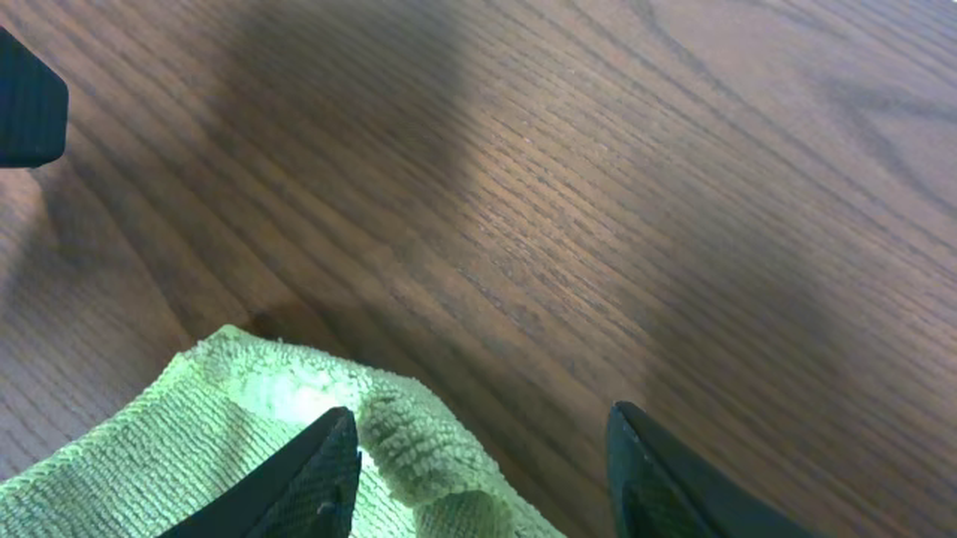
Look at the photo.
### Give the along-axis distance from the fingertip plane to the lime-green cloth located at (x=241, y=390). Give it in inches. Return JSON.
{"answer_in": 1.5}

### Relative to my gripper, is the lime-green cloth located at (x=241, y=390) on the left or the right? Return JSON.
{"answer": "left"}

